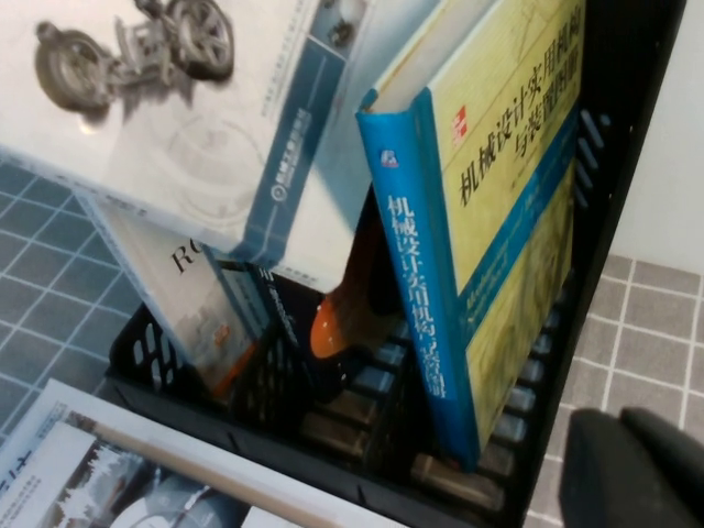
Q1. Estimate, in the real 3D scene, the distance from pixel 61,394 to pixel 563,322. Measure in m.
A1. 0.348 m

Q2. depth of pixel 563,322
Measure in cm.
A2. Pixel 563,322 sits about 48.8 cm away.

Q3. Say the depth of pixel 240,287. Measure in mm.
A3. About 414 mm from the camera.

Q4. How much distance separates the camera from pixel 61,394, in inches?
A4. About 17.0 in from the camera.

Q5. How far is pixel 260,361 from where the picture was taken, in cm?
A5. It's about 38.8 cm away.

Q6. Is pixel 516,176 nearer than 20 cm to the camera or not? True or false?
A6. False.

